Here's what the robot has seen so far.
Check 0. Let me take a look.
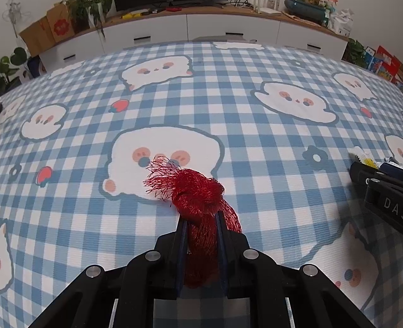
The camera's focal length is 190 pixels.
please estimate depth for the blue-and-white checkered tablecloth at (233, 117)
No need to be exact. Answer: The camera is 19cm from the blue-and-white checkered tablecloth at (233, 117).
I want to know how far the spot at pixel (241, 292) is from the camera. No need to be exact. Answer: I'd estimate 6cm.
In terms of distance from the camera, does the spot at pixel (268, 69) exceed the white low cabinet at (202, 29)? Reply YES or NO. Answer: NO.
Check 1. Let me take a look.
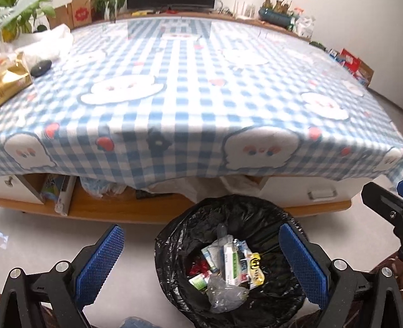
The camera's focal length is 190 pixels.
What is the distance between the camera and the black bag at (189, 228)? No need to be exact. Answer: Somewhere near 34cm.
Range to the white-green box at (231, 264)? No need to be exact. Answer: Close to 39cm.
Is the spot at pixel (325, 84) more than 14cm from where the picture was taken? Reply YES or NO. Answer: YES.
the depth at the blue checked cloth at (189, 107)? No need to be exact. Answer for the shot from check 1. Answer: 22cm.
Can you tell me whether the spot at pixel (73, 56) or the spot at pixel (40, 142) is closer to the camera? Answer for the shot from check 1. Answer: The spot at pixel (40, 142), it seems.
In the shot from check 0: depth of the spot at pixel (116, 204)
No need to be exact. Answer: Its depth is about 14cm.
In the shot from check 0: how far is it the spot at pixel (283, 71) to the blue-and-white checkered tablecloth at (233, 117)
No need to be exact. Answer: roughly 14cm
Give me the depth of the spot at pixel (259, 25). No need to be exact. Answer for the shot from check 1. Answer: That's 124cm.
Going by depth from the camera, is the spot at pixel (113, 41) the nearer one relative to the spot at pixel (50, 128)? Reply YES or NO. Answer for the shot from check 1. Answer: NO.
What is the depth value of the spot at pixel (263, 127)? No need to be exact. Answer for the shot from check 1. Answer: Close to 22cm.
